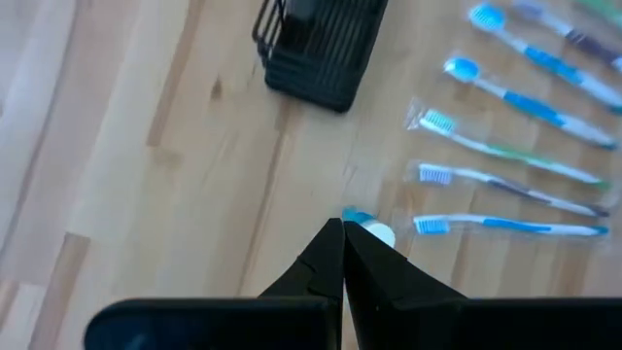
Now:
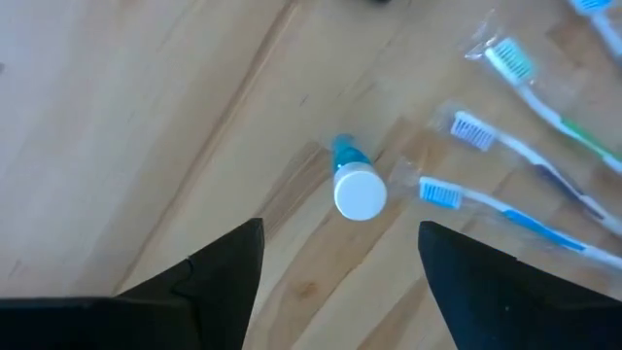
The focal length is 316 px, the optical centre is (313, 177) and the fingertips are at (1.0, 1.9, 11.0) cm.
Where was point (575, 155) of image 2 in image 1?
[510, 165]
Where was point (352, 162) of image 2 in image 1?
[366, 220]
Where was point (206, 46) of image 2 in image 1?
[234, 178]
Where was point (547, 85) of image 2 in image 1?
[468, 128]
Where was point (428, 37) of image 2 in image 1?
[379, 125]
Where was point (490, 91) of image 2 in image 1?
[434, 145]
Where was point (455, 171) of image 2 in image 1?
[436, 205]
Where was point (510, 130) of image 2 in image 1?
[460, 165]
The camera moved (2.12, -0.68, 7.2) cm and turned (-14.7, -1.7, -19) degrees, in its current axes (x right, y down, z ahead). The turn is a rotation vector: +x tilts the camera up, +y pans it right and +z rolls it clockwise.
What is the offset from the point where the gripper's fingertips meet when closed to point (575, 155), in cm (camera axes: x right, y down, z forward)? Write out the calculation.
Same point in image 1: (510, 165)
Lens distortion: small
Corrected for the turn = (510, 165) rotated by (14.7, 1.7, 19) degrees = (533, 152)
Disparity in x = 533 - 575 = -42 px
Pixels from centre = 533 - 313 = 220 px
Depth = (focal length * move right - pixels from centre * move ahead) / disparity = (316 * 2.12 - 220 * 7.2) / (-42) = (669.92 - 1584) / (-42) = -914.08 / (-42) = 21.8 cm
Right of the camera: about 18.4 cm
Down from the camera: about -1.6 cm
From the fingertips = (right, down, depth) - fingertips = (18.4, -1.6, 21.8) - (1.0, 1.9, 11.0) = (17.4, -3.5, 10.8) cm
Would the fingertips close on that exact spot? no
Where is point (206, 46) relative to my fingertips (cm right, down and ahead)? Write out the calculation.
Same point in image 1: (234, 178)
Lens distortion: small
Corrected for the turn = (234, 178) rotated by (14.7, 1.7, 19) degrees = (258, 71)
Disparity in x = 258 - 206 = 52 px
Pixels from centre = 258 - 313 = -55 px
Depth = (focal length * move right - pixels from centre * move ahead) / disparity = (316 * 2.12 - (-55) * 7.2) / 52 = (669.92 - (-396)) / 52 = 1065.92 / 52 = 20.5 cm
Right of the camera: about -7.1 cm
Down from the camera: about -8.7 cm
From the fingertips = (right, down, depth) - fingertips = (-7.1, -8.7, 20.5) - (1.0, 1.9, 11.0) = (-8.1, -10.6, 9.5) cm
Would the fingertips close on that exact spot? no
